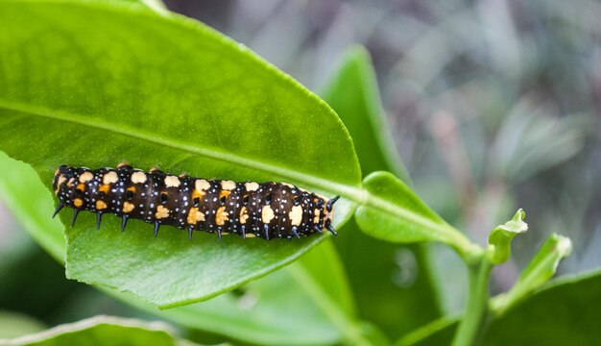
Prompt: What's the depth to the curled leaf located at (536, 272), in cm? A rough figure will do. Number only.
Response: 11

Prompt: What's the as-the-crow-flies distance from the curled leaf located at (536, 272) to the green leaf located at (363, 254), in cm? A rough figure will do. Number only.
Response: 5

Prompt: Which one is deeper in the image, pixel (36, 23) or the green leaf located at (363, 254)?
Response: green leaf located at (363, 254)

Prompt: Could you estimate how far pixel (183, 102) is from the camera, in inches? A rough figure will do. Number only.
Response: 4

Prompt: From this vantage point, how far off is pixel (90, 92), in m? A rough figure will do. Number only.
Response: 0.11

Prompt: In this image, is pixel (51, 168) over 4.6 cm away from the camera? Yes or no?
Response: Yes

